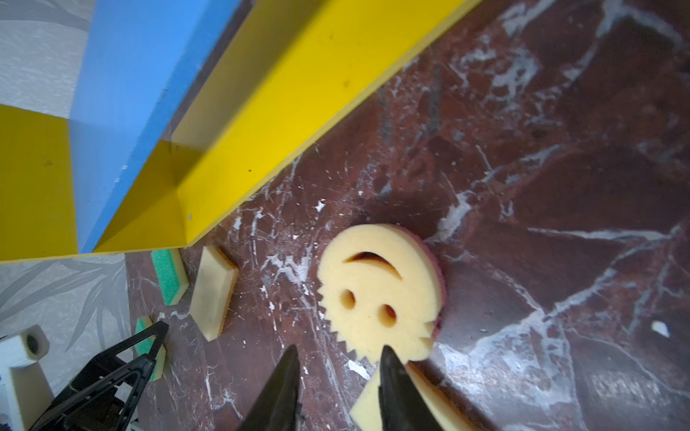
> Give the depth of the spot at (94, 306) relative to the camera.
About 64.8 cm
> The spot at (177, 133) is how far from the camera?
About 44.2 cm
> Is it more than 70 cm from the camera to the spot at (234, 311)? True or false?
False
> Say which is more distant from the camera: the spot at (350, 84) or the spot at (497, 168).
The spot at (350, 84)
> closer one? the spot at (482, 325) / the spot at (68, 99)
The spot at (482, 325)
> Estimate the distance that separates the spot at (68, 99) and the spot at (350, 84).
About 75.1 cm
